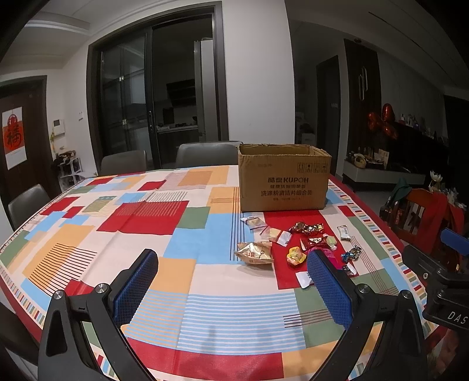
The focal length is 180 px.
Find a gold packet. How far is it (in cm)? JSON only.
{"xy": [254, 253], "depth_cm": 28.9}
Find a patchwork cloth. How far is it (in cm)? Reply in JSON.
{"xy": [212, 316], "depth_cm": 21.7}
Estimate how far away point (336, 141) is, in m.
2.546
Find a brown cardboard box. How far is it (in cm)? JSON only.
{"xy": [282, 176], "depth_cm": 41.7}
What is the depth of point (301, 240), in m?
0.341
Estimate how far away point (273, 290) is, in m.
0.254
